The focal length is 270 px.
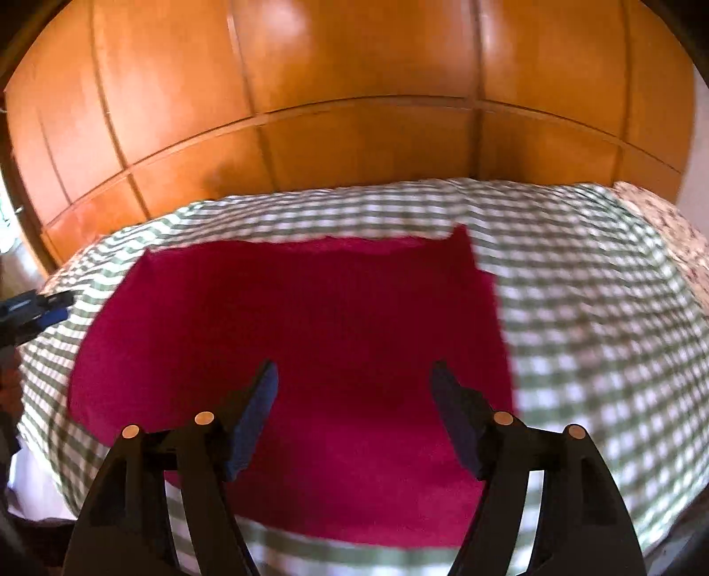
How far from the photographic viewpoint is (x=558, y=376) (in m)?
0.162

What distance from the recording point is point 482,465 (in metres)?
0.061

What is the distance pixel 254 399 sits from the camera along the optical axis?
0.284 ft

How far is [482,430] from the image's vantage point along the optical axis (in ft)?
0.228

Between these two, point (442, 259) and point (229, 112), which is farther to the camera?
point (229, 112)

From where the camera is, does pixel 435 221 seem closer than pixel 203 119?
Yes

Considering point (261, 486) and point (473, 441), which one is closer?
point (473, 441)

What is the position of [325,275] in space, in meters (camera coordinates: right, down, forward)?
(-0.025, -0.018, 0.232)

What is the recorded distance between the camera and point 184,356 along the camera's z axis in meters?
0.194

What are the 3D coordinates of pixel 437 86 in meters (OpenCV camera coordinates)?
(0.135, -0.342, 0.331)

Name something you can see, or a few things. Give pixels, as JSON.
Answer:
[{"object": "green-and-white checked sheet", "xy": [598, 310]}, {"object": "flowered cloth", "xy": [674, 222]}]

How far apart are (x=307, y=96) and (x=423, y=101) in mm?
193

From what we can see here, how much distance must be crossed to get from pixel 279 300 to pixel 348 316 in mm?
61

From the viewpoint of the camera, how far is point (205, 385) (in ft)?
0.576

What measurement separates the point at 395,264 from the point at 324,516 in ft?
0.647

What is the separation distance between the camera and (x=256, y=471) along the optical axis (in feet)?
0.438

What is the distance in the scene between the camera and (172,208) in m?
0.538

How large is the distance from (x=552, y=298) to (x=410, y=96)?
37.0 centimetres
